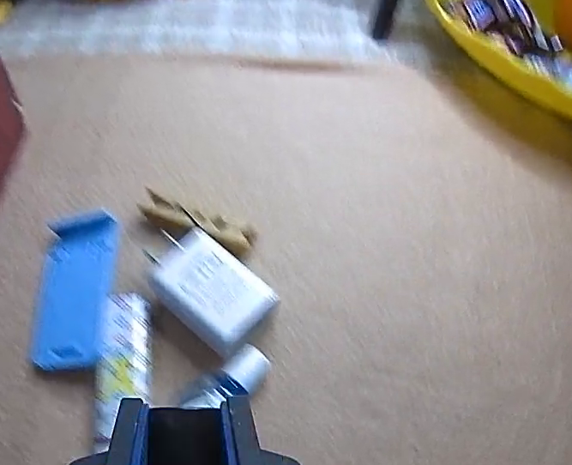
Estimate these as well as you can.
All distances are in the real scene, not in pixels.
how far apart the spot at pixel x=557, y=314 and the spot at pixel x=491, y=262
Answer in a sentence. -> The segment joining the spot at pixel x=557, y=314 and the spot at pixel x=491, y=262 has a length of 0.047 meters.
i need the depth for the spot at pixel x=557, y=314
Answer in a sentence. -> The range from the camera to the spot at pixel x=557, y=314 is 0.259 meters.
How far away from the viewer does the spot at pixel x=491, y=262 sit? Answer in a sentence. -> From the viewpoint of this photo, the spot at pixel x=491, y=262 is 0.273 meters away.
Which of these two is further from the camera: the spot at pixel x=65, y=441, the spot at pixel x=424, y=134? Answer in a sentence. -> Between the spot at pixel x=424, y=134 and the spot at pixel x=65, y=441, the one that lies farther from the camera is the spot at pixel x=424, y=134.
